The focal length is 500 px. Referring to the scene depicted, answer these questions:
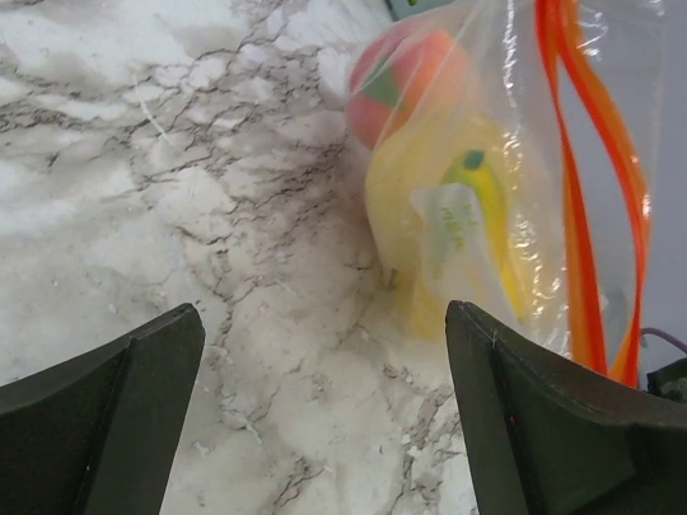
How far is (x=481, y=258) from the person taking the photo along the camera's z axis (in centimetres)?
16.8

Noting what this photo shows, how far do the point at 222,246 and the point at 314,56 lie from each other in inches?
7.41

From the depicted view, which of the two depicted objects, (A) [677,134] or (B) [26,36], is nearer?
(B) [26,36]

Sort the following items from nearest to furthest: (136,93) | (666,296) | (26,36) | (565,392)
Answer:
(565,392) < (26,36) < (136,93) < (666,296)

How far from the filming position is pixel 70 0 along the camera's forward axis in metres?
0.236

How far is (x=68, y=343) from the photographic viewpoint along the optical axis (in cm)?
18.9

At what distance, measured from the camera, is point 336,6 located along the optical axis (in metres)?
0.414

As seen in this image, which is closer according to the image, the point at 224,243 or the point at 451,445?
the point at 224,243

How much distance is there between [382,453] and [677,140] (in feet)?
1.900

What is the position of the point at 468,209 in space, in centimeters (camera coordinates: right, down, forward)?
(4.2, -1.6, 16.8)

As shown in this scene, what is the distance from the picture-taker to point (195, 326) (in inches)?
5.52

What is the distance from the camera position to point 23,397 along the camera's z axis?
0.256 feet

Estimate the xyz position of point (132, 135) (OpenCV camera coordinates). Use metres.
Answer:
(-0.101, -0.058, 0.238)

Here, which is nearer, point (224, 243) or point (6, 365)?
point (6, 365)

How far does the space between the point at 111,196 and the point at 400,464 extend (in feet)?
0.706

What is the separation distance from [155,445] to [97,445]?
28 millimetres

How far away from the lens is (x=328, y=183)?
0.331 meters

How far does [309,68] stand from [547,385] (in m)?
0.323

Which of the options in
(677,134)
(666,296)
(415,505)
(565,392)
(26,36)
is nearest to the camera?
(565,392)

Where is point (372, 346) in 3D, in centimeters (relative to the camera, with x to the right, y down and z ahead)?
(1.8, 5.5, 31.0)

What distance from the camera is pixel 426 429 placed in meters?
0.322

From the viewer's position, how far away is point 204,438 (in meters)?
0.215

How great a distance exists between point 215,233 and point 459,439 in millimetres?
220
